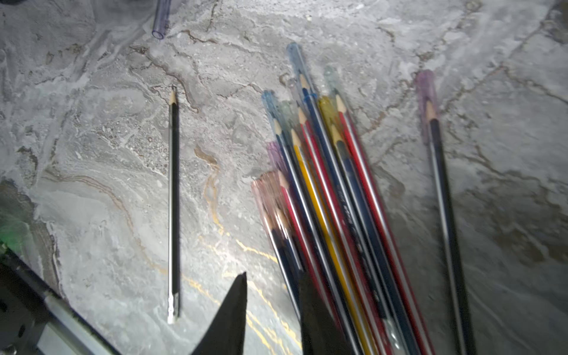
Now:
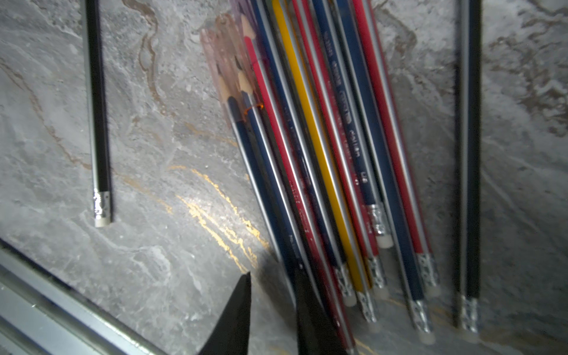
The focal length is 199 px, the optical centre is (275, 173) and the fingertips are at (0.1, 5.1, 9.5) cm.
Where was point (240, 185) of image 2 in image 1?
[279, 292]
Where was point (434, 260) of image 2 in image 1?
out of view
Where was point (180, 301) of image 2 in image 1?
out of view
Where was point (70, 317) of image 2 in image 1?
out of view
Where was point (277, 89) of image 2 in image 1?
[305, 223]
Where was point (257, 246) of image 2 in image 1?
[294, 346]
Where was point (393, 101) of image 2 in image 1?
[392, 236]
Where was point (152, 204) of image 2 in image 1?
[210, 304]
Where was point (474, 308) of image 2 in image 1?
out of view
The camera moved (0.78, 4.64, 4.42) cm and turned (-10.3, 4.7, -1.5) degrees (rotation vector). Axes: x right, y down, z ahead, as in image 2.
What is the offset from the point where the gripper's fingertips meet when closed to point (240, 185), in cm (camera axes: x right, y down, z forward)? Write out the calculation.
Same point in image 1: (279, 292)
Lens distortion: small, but non-square pixels can throw off triangulation
Depth ≈ 10.8 cm
Right of the camera = (x - centre x) * depth / focal length = (240 - 275) * 10.8 / 199 = -1.9 cm
Down from the camera = (y - centre y) * depth / focal length = (185 - 173) * 10.8 / 199 = 0.7 cm
Offset = (right, down, depth) - fingertips = (-1.9, 0.7, 10.8) - (0.1, 5.1, 9.5) = (-2.0, -4.4, 1.3) cm
Between the fingers? no
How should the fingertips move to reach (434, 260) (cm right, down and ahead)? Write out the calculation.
Same point in image 1: out of view, so can't triangulate
Depth ≈ 9.3 cm
Right of the camera ≈ 7.5 cm
Down from the camera ≈ 3.8 cm
Offset = (right, down, depth) - fingertips = (7.5, 3.8, 9.3) - (0.1, 5.1, 9.5) = (7.4, -1.3, -0.2) cm
Between the fingers? no
